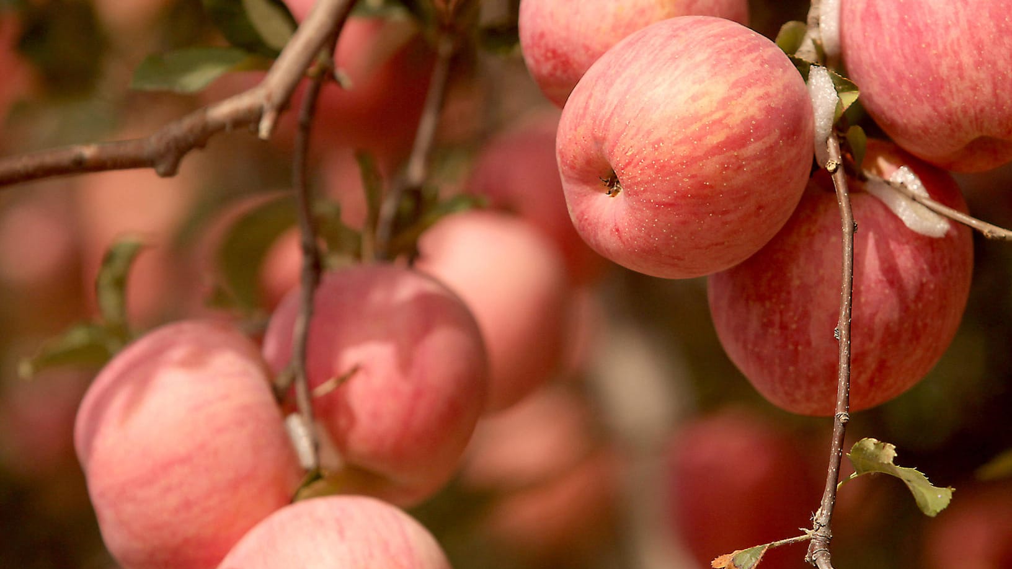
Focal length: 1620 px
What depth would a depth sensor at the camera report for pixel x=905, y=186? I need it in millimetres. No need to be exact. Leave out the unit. 430
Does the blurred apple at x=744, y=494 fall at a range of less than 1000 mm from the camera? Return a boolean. true
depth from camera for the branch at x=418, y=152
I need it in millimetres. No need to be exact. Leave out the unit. 572
